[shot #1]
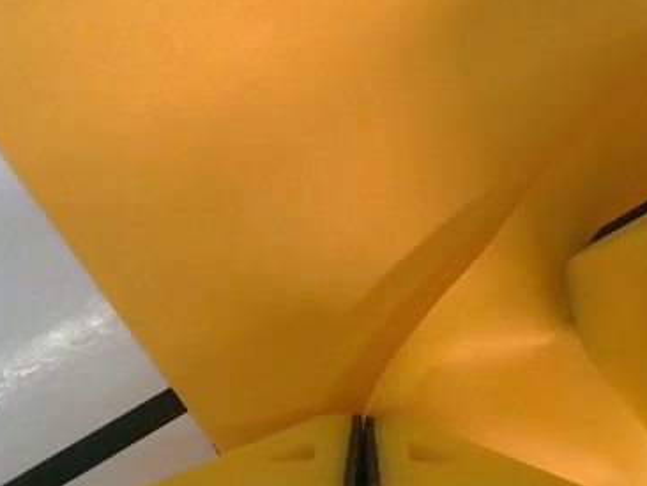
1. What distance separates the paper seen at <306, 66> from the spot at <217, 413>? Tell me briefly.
I'd say 4.8 cm.
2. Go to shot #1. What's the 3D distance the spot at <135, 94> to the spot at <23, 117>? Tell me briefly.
It comes to 1.4 cm.
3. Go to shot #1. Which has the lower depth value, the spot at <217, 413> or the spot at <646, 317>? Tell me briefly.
Going with the spot at <646, 317>.
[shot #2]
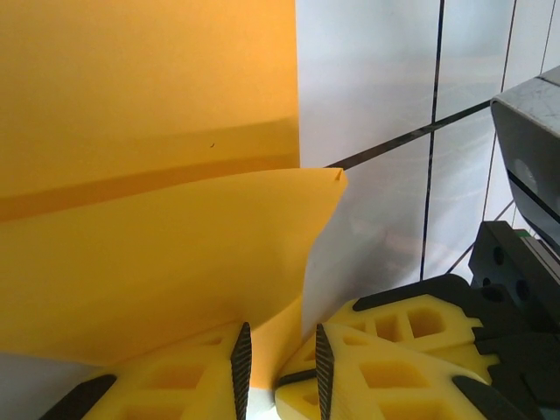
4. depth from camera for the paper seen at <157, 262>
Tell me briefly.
Close to 6.9 cm.
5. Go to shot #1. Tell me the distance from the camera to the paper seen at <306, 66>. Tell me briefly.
That's 9.4 cm.
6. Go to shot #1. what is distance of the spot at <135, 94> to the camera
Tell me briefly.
Roughly 9.1 cm from the viewpoint.
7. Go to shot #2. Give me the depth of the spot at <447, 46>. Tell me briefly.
Its depth is about 15.1 cm.
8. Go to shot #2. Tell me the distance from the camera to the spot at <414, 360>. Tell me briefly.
About 6.9 cm.
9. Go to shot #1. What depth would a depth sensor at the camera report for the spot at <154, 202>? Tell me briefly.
It's roughly 9.2 cm from the lens.
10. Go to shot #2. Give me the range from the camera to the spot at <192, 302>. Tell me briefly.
Looks like 7.8 cm.
